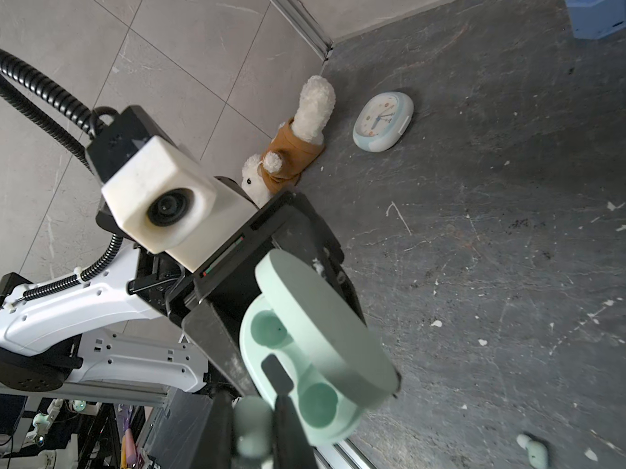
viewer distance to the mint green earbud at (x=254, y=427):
8 cm
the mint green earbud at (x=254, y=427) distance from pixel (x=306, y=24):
95 cm
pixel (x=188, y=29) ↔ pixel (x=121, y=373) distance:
67 cm
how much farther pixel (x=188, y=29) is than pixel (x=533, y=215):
24 cm
